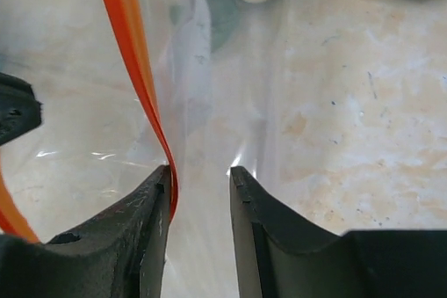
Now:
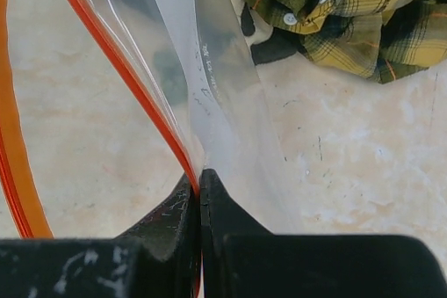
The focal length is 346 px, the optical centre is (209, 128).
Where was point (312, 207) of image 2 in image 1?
[372, 152]
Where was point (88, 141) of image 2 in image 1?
[114, 115]
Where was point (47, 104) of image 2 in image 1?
[67, 82]
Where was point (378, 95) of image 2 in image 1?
[434, 14]
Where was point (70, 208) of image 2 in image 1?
[106, 188]
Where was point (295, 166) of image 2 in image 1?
[346, 109]
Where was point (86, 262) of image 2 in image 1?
on the gripper
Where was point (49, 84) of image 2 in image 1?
[65, 62]
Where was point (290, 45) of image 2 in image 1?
out of view
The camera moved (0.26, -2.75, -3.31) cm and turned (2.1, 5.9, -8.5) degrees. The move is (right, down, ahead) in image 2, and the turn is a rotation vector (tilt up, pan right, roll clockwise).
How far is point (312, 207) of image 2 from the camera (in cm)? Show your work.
Match in image 1: (372, 152)
Lens distortion: small
Without the rotation = (372, 152) rotated by (-2.1, -5.9, 8.5) degrees = (325, 184)
Shift in y = 184 − 207 = -23 px
Pixels from centre = 184 − 128 = 56 px
Depth = (focal length × move down − pixels from centre × move ahead) / shift = (346 × (-2.75) − 56 × (-3.31)) / (-23) = (-951.5 − (-185.36)) / (-23) = -766.14 / (-23) = 33.3 cm
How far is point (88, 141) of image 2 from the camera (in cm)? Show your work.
Match in image 1: (114, 115)
Lens distortion: small
Without the rotation = (114, 115) rotated by (-2.1, -5.9, 8.5) degrees = (77, 110)
Shift in y = 110 − 141 = -31 px
Pixels from centre = 110 − 128 = -18 px
Depth = (focal length × move down − pixels from centre × move ahead) / shift = (346 × (-2.75) − (-18) × (-3.31)) / (-31) = (-951.5 − 59.58) / (-31) = -1011.08 / (-31) = 32.6 cm
